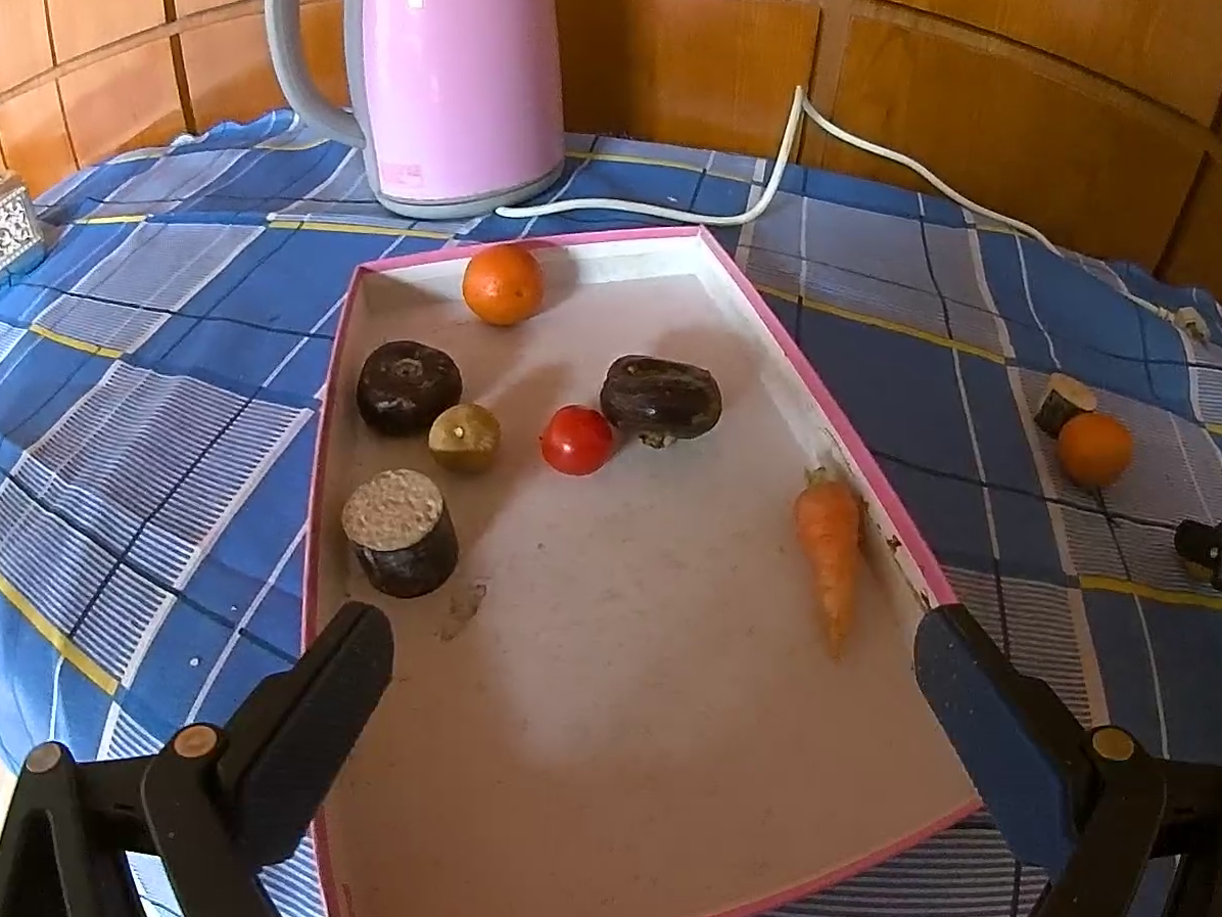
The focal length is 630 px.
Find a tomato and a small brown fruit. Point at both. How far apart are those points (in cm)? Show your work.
Tomato: pixel (576, 438), depth: about 22.3 cm
Small brown fruit: pixel (464, 438), depth: about 21.9 cm
Offset across the image: about 4.1 cm
Depth offset = 22.3 - 21.9 = 0.4 cm
Distance = sqrt(offset across the image^2 + depth offset^2) = sqrt(4.1^2 + 0.4^2) = 4.1 cm
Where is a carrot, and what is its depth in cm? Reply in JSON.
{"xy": [830, 548], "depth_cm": 20.3}
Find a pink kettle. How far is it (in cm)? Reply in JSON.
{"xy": [453, 35], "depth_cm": 31.1}
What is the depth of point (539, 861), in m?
0.137
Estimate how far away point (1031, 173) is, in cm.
45.4
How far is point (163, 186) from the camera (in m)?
0.474
